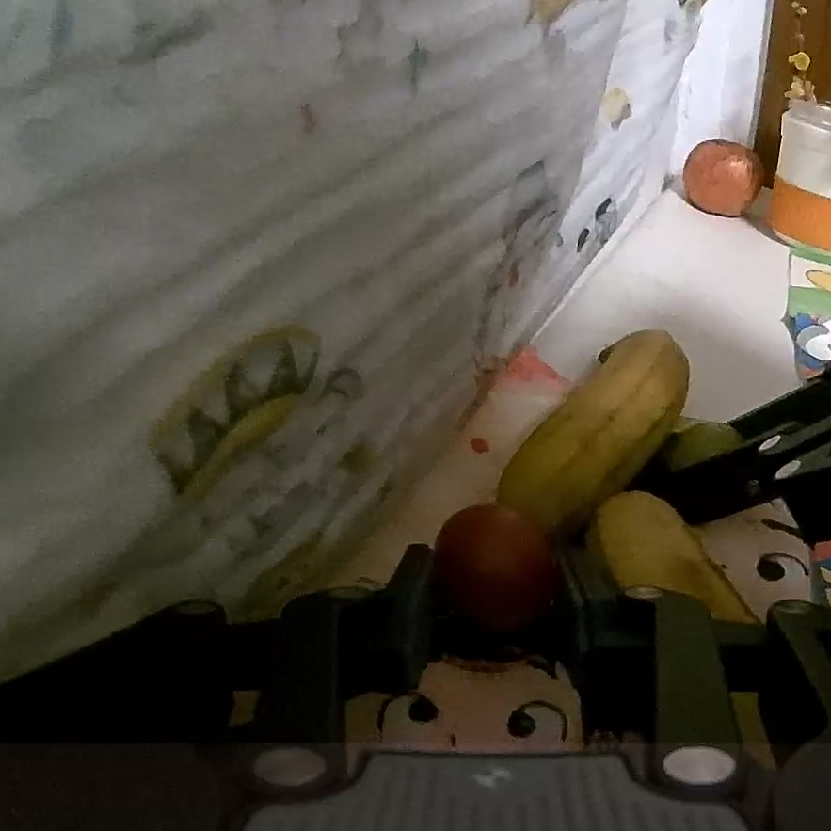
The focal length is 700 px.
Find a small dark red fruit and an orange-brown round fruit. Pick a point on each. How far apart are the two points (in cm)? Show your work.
Small dark red fruit: at (495, 552), depth ≈ 16.9 cm
Orange-brown round fruit: at (724, 176), depth ≈ 49.6 cm
Difference across the image ≈ 27.1 cm
Depth difference = 49.6 - 16.9 = 32.7 cm
Straight-line distance = √(difference across the image² + depth difference²) = √(27.1² + 32.7²) = 42.5 cm
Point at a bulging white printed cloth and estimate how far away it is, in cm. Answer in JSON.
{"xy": [206, 167], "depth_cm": 7.7}
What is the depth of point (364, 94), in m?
0.100
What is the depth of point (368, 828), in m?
0.050
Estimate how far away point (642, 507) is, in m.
0.183
